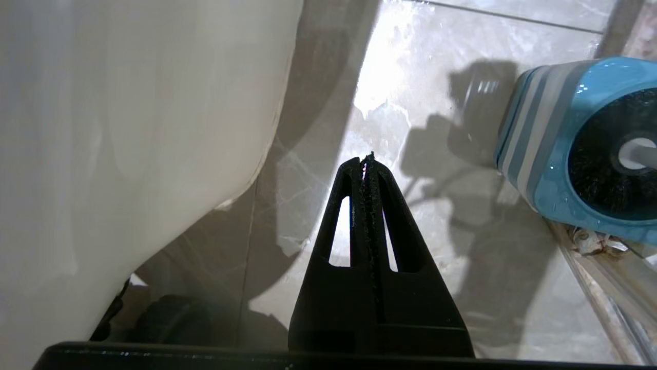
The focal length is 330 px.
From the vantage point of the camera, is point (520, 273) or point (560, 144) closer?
point (560, 144)

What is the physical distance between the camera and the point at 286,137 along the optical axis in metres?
0.426

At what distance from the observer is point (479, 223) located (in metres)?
0.397

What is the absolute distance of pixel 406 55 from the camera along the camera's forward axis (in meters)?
0.362

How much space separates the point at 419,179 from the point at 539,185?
19.3 cm

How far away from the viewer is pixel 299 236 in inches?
18.37

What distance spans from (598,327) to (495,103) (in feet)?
0.985

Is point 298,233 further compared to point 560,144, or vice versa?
point 298,233

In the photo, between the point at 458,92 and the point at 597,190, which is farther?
the point at 458,92

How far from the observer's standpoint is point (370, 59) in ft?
1.222

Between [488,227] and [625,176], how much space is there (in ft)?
0.680

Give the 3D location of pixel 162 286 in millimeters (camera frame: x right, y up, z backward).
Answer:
(-287, -172, -567)

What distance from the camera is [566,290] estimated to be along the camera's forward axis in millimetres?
391

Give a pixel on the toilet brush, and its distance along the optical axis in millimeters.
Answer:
[633,154], 192 millimeters

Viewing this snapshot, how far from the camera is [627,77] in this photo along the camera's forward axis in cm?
17.8

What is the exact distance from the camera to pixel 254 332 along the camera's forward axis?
53.5cm

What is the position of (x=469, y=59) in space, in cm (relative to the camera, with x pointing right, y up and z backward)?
(14.7, 13.4, -34.7)

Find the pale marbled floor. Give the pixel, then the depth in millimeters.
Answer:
(410, 76), 366 millimeters

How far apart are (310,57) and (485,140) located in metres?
0.222
